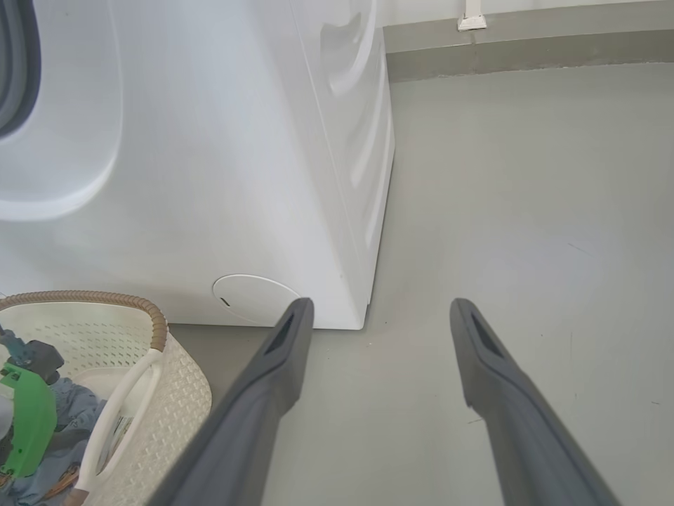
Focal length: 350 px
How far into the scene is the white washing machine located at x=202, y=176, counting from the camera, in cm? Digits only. 25.3
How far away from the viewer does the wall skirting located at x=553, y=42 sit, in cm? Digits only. 74.7
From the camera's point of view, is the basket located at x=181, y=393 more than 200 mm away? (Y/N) Y.
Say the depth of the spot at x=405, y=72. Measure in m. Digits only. 0.855
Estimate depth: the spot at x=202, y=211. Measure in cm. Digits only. 28.2
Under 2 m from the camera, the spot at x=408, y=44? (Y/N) Y.
